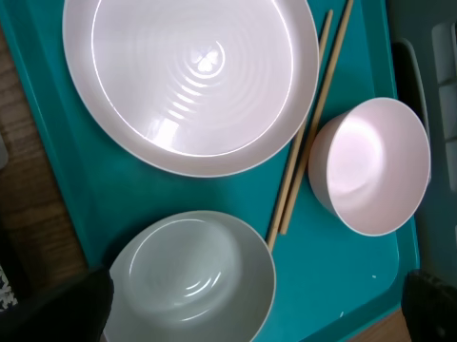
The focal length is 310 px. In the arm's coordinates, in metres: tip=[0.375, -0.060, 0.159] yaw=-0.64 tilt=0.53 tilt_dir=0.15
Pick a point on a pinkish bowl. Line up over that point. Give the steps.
Pinkish bowl: at (371, 166)
Where the gripper would land: (178, 196)
Offset right in the image ≈ 0.192 m
Offset up in the image ≈ 0.021 m
Image right, in the arm's axes = (cos(yaw), sin(yaw)) = (cos(-0.64), sin(-0.64)) = (0.802, -0.597)
Image up, in the arm's axes = (-sin(yaw), cos(yaw)) = (0.597, 0.802)
Move = offset right × image right + offset up × image up = 0.192 × (0.802, -0.597) + 0.021 × (0.597, 0.802) = (0.167, -0.098) m
New position = tip + move = (0.375, -0.060) + (0.167, -0.098) = (0.542, -0.158) m
Distance to move = √(0.167² + (-0.098)²) = 0.194 m
Lined up before the move (within 0.02 m)? 0.194 ≥ 0.02, so no
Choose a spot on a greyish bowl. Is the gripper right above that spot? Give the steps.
Greyish bowl: at (195, 279)
Where the gripper would land: (178, 196)
Offset right in the image ≈ 0.013 m
Offset up in the image ≈ -0.070 m
Image right, in the arm's axes = (cos(yaw), sin(yaw)) = (cos(-0.64), sin(-0.64)) = (0.802, -0.597)
Image up, in the arm's axes = (-sin(yaw), cos(yaw)) = (0.597, 0.802)
Move = offset right × image right + offset up × image up = 0.013 × (0.802, -0.597) + (-0.070) × (0.597, 0.802) = (-0.031, -0.064) m
New position = tip + move = (0.375, -0.060) + (-0.031, -0.064) = (0.344, -0.124) m
Distance to move = √((-0.031)² + (-0.064)²) = 0.071 m
Lined up (within 0.02 m)? 0.071 ≥ 0.02, so no
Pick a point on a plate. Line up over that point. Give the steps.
Plate: at (191, 77)
Where the gripper would land: (178, 196)
Offset right in the image ≈ 0.011 m
Offset up in the image ≈ 0.094 m
Image right, in the arm's axes = (cos(yaw), sin(yaw)) = (cos(-0.64), sin(-0.64)) = (0.802, -0.597)
Image up, in the arm's axes = (-sin(yaw), cos(yaw)) = (0.597, 0.802)
Move = offset right × image right + offset up × image up = 0.011 × (0.802, -0.597) + 0.094 × (0.597, 0.802) = (0.065, 0.069) m
New position = tip + move = (0.375, -0.060) + (0.065, 0.069) = (0.440, 0.009) m
Distance to move = √(0.065² + 0.069²) = 0.095 m
Lined up before the move (within 0.02 m)? 0.095 ≥ 0.02, so no
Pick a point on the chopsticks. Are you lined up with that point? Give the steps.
Chopsticks: at (312, 133)
Where the gripper would land: (178, 196)
Offset right in the image ≈ 0.121 m
Offset up in the image ≈ 0.053 m
Image right, in the arm's axes = (cos(yaw), sin(yaw)) = (cos(-0.64), sin(-0.64)) = (0.802, -0.597)
Image up, in the arm's axes = (-sin(yaw), cos(yaw)) = (0.597, 0.802)
Move = offset right × image right + offset up × image up = 0.121 × (0.802, -0.597) + 0.053 × (0.597, 0.802) = (0.129, -0.030) m
New position = tip + move = (0.375, -0.060) + (0.129, -0.030) = (0.504, -0.090) m
Distance to move = √(0.129² + (-0.030)²) = 0.132 m
Lined up (within 0.02 m)? 0.132 ≥ 0.02, so no
